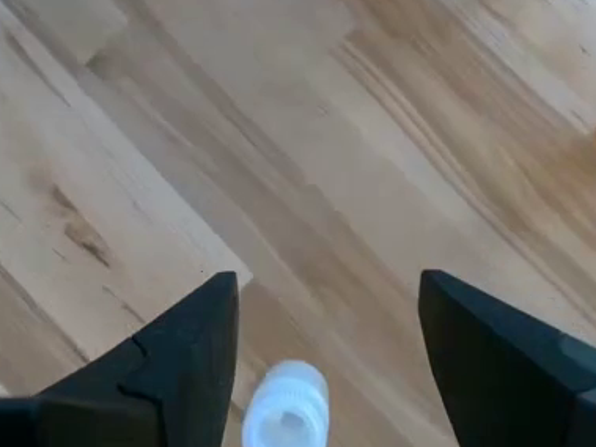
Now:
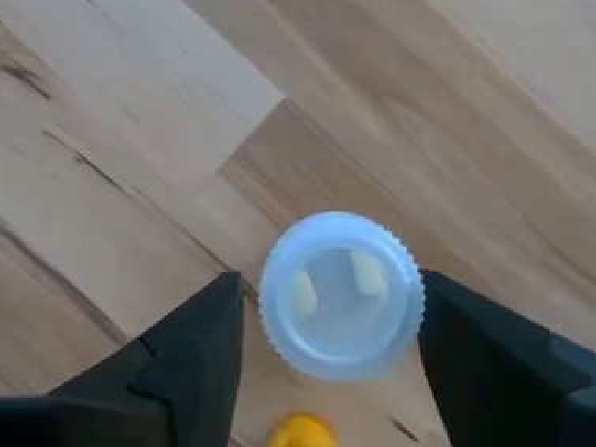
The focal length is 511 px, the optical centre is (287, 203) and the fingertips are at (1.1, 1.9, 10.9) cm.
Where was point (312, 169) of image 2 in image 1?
[276, 331]
